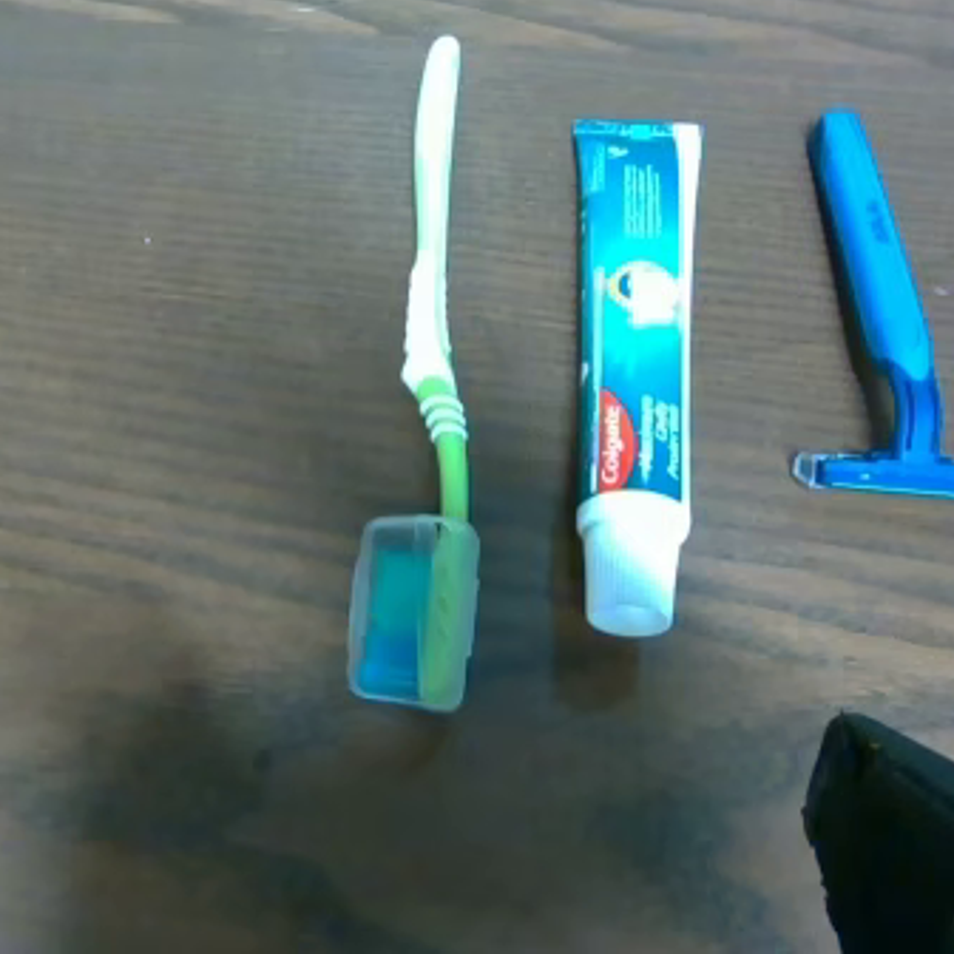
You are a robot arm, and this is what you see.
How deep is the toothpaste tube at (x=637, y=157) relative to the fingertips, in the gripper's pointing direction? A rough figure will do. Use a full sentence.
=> Projected onto the approach axis, the distance from the fingertips to the toothpaste tube at (x=637, y=157) comes to 17 cm.
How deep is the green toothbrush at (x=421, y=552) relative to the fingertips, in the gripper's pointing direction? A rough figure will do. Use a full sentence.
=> Projected onto the approach axis, the distance from the fingertips to the green toothbrush at (x=421, y=552) comes to 8 cm.
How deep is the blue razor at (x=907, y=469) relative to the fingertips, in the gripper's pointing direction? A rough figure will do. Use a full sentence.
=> Projected onto the approach axis, the distance from the fingertips to the blue razor at (x=907, y=469) comes to 10 cm.
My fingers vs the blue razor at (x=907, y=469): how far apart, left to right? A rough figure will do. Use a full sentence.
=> To line the gripper up with the blue razor at (x=907, y=469), it needs to move 12 cm to the right.
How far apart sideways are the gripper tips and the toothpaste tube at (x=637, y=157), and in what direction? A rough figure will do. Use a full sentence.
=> Taken left-right from the claw, the toothpaste tube at (x=637, y=157) is located 7 cm to the right.
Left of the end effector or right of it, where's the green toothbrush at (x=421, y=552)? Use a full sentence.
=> In this image, the green toothbrush at (x=421, y=552) sits on the gripper's right.
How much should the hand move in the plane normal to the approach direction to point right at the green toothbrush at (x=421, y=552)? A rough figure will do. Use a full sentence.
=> Aligning the claw with the green toothbrush at (x=421, y=552) in gripper coordinates takes 1 cm to the right and 3 cm down.
